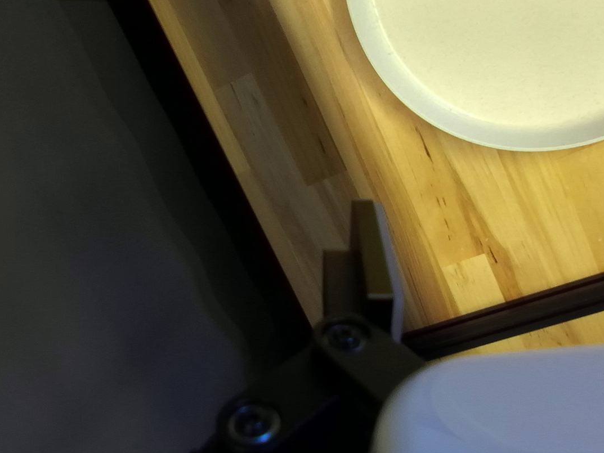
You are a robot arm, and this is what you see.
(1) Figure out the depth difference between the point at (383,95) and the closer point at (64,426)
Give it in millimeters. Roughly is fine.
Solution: Roughly 58 mm farther from the camera.
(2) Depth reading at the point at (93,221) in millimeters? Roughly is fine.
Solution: 463 mm from the camera.
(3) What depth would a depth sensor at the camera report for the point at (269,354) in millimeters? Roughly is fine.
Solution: I'd say 612 mm.
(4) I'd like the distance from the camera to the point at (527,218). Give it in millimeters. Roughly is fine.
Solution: Close to 440 mm.
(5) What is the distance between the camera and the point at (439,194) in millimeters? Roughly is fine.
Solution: Somewhere near 448 mm.
